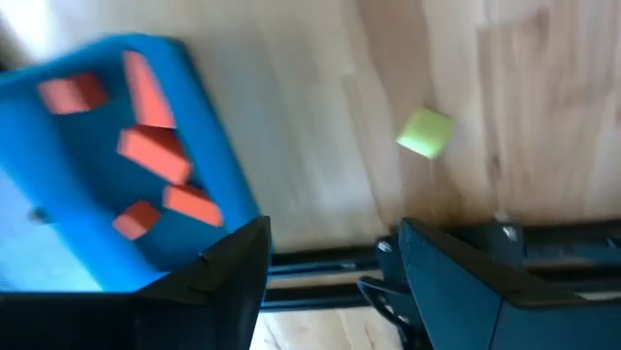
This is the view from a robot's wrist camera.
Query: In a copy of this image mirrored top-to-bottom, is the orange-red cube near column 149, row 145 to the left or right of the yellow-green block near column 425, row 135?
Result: left
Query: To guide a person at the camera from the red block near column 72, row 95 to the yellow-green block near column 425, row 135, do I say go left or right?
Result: right
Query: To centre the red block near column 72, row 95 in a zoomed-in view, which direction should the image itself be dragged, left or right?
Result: right
